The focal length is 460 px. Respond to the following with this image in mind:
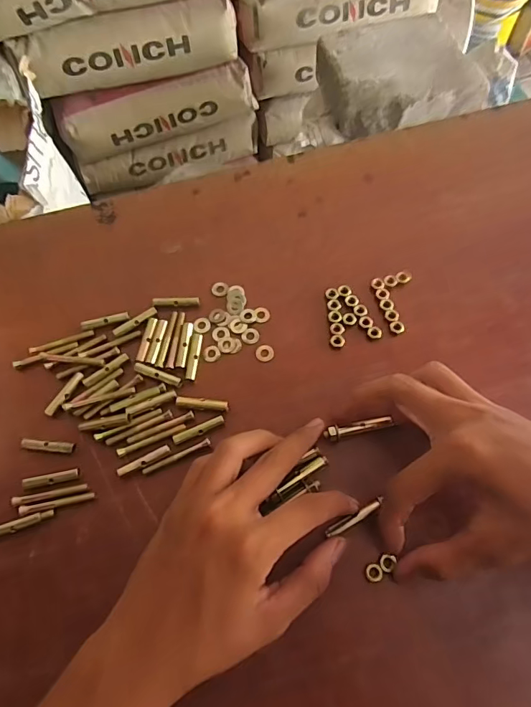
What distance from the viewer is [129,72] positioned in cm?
84.5

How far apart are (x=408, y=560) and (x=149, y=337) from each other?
0.23 m

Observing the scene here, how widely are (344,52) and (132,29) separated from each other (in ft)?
1.24

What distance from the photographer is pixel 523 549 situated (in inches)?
9.01

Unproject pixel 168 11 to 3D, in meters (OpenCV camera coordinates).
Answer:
(-0.167, -0.587, 0.791)

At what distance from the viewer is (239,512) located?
25.4 centimetres

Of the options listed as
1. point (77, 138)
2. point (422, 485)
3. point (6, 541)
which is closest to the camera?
point (422, 485)

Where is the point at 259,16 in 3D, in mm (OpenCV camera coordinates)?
(-11, -633, 867)

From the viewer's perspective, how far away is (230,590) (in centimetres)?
23.2

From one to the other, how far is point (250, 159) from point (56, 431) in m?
0.96

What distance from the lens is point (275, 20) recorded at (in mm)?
876

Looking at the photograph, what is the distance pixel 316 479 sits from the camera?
0.30m

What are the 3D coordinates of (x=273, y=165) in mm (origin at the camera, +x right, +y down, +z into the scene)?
(7, -176, 431)

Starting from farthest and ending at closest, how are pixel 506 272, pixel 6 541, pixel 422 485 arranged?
pixel 506 272
pixel 6 541
pixel 422 485

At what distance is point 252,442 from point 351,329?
122 millimetres

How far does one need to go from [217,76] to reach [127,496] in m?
0.90

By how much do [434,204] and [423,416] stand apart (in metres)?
0.22

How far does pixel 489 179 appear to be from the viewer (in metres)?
0.41

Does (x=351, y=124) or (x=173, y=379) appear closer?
(x=173, y=379)

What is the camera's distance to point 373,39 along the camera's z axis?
710 millimetres

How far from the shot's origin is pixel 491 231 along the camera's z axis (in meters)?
0.39

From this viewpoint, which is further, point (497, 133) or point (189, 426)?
point (497, 133)

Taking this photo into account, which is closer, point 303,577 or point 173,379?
point 303,577
